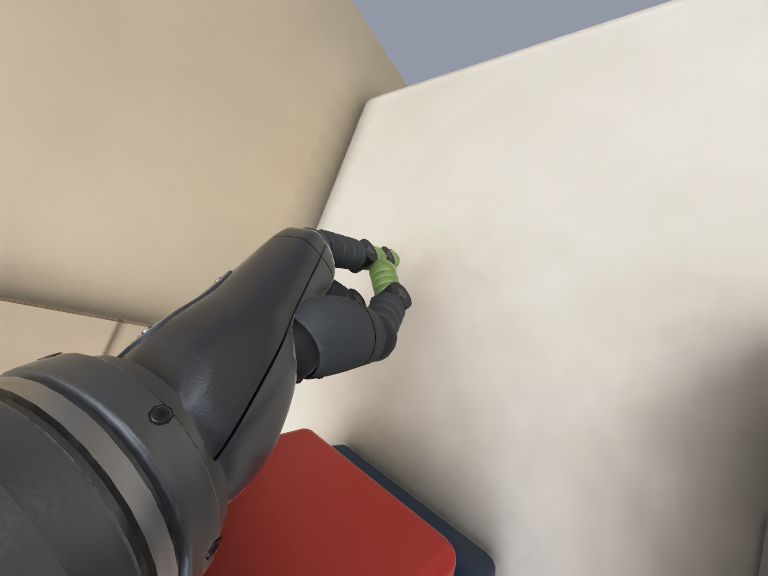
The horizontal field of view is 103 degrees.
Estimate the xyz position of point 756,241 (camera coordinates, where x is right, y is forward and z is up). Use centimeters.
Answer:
(19.3, 15.8, 2.4)

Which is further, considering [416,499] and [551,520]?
[416,499]

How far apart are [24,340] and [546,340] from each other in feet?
1.20

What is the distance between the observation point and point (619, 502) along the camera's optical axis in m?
0.16

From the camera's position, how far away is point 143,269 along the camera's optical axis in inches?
10.95

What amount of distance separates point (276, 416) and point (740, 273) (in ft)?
0.76

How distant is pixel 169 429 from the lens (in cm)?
5.6

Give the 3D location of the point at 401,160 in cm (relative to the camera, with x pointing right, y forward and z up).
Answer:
(2.0, 34.1, 14.3)

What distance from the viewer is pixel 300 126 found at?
36.8 centimetres

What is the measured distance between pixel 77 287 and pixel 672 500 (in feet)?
1.36

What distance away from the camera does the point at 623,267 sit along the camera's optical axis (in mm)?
188

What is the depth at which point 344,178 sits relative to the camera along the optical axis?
0.40 m

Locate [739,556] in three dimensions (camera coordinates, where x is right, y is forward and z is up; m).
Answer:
(0.153, 0.131, -0.116)

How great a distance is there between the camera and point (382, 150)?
0.37m

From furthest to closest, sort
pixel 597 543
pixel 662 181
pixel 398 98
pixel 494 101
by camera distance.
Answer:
pixel 398 98 → pixel 494 101 → pixel 662 181 → pixel 597 543

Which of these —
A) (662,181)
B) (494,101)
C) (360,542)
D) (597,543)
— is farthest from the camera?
(494,101)

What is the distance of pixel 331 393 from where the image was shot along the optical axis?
29.5cm

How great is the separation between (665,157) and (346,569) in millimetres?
280

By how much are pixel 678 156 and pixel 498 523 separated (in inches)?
9.92

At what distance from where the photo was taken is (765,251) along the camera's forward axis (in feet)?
0.51

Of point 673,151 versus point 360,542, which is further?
point 673,151

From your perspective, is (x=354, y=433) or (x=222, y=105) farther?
(x=222, y=105)

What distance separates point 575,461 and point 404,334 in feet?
0.47
